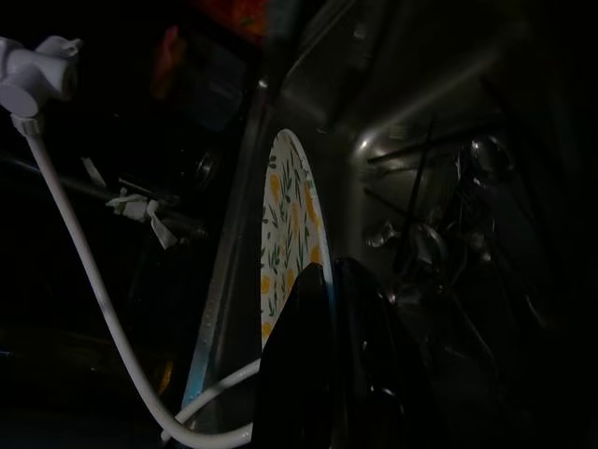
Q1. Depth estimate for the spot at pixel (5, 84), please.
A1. 10.9 inches, roughly.

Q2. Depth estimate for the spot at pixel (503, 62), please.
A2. 18.6 inches, roughly.

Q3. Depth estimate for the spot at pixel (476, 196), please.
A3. 17.7 inches, roughly.

